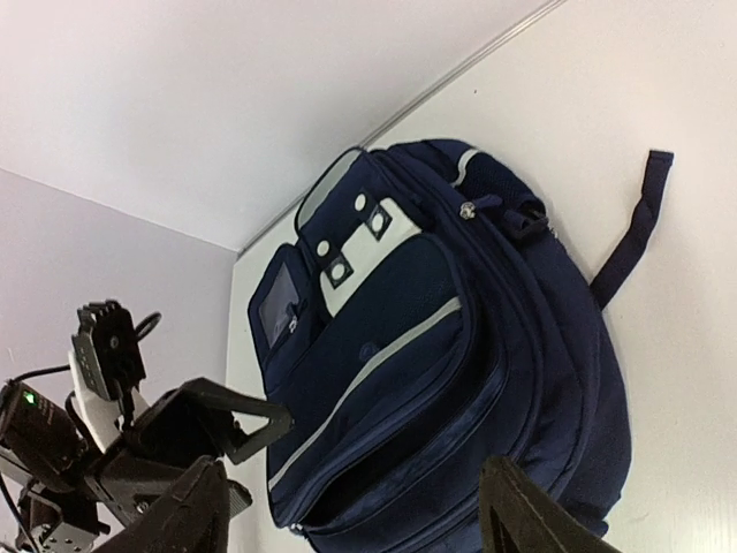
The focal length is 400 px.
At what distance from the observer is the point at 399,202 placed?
0.341m

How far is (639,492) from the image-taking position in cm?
22.0

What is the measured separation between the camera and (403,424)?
229 mm

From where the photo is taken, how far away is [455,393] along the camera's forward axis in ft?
0.744

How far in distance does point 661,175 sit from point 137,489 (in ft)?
1.434

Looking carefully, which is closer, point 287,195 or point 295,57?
point 295,57

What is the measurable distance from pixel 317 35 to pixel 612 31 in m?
0.387

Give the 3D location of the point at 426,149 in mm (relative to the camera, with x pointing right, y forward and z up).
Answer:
(65, 370, 125)

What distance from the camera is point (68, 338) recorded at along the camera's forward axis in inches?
23.77

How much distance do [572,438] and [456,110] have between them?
1.420ft

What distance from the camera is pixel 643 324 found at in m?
0.261

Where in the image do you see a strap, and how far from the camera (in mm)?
(638, 232), 278 mm

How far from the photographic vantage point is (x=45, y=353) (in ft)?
1.841

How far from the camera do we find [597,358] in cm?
23.3

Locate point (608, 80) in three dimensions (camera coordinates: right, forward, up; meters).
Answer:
(0.263, 0.328, 0.209)

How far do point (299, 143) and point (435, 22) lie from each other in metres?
0.317

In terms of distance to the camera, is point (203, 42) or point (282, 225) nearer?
point (203, 42)

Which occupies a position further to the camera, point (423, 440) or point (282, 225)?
point (282, 225)
